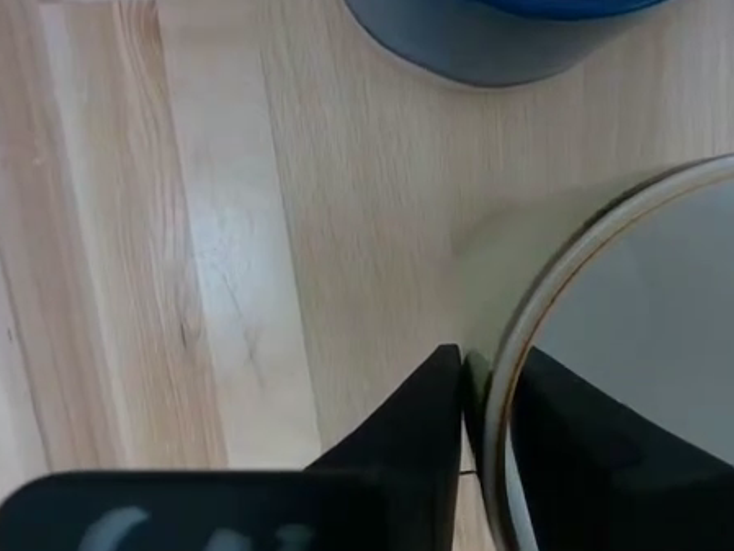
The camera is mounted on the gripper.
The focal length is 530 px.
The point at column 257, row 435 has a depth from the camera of 24.8 cm.
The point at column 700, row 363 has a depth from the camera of 11.7 cm.
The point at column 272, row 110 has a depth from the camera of 22.4 cm.
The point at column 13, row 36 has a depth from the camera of 22.1 cm.
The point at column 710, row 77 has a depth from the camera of 21.4 cm.
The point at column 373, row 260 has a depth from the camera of 23.3 cm.
